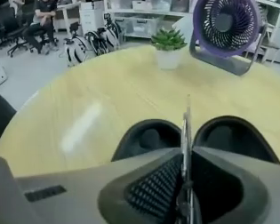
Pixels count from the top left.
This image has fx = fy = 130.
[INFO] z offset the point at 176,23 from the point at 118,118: 100.3 centimeters.
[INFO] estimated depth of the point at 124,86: 24.4 centimeters.
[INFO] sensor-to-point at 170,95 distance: 21.2 centimeters.
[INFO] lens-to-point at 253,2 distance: 11.4 centimeters.
